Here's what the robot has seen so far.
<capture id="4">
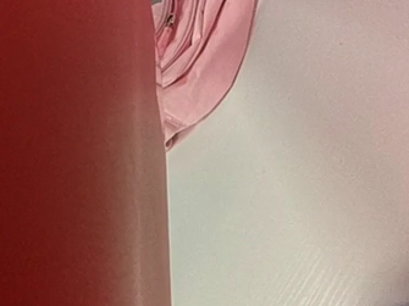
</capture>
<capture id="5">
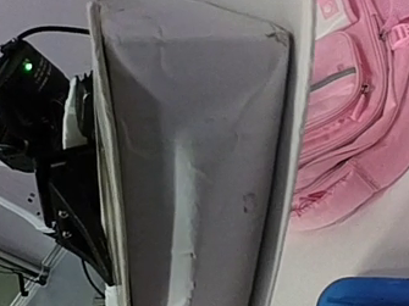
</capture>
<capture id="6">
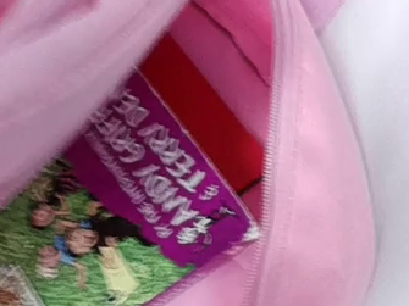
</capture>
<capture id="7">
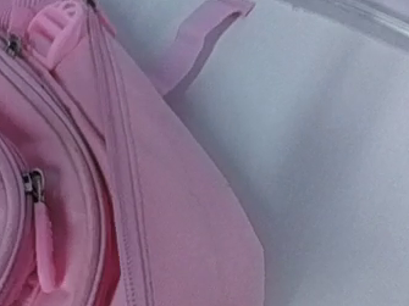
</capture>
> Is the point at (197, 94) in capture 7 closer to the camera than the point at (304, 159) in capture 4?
Yep.
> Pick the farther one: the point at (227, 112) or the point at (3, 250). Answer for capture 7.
The point at (227, 112).
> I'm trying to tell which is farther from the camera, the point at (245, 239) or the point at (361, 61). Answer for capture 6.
The point at (361, 61).
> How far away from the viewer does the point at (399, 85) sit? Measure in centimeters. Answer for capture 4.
28.3 cm.
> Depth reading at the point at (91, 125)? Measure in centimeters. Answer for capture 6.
19.1 cm.
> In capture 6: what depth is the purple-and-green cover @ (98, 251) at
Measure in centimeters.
17.1 cm.
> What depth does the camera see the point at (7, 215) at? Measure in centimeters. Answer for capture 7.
14.3 cm.
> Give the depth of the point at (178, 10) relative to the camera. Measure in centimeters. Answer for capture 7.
32.2 cm.
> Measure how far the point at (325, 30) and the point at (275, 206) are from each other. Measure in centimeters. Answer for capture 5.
53.6 cm.
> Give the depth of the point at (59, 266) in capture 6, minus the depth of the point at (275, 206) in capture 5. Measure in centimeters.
8.0 cm.
